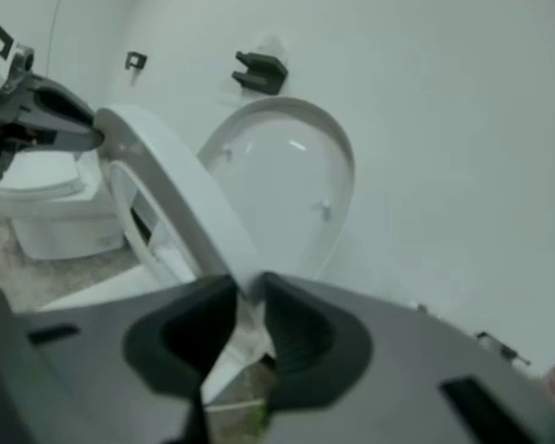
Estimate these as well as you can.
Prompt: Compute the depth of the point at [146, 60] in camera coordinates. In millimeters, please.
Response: The point at [146, 60] sits about 747 millimeters away.

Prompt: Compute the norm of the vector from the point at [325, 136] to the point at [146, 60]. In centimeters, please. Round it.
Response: ~139 centimeters

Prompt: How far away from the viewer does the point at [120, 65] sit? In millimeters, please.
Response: 908 millimeters from the camera.

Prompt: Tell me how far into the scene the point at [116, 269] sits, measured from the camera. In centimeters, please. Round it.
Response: Close to 74 centimeters.

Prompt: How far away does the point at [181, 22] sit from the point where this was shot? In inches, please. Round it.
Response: Around 23 inches.

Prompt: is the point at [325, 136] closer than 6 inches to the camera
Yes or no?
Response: No

